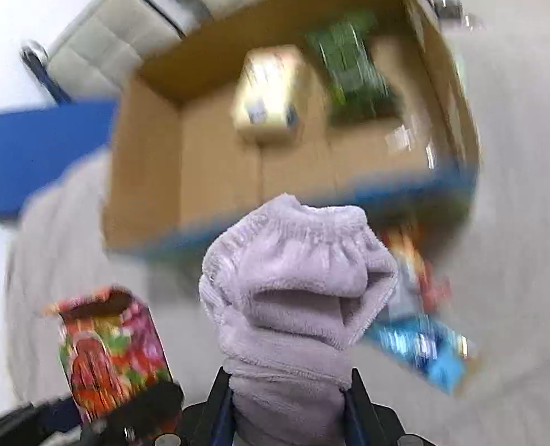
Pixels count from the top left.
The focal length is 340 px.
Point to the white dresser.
No white dresser in view, so I can't say.
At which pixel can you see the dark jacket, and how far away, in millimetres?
I'd need a view that shows the dark jacket, and this one doesn't.
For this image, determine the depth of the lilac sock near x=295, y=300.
Maybe 96 millimeters.
